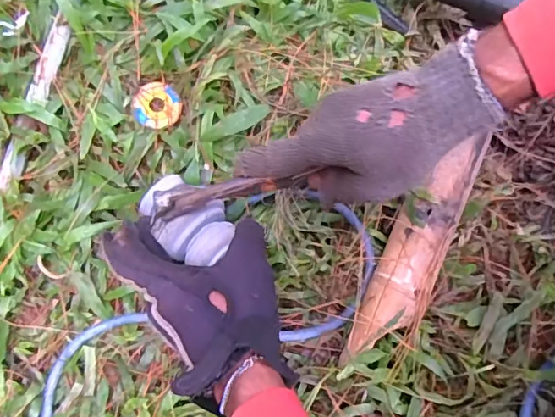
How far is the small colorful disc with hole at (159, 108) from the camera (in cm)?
53.2
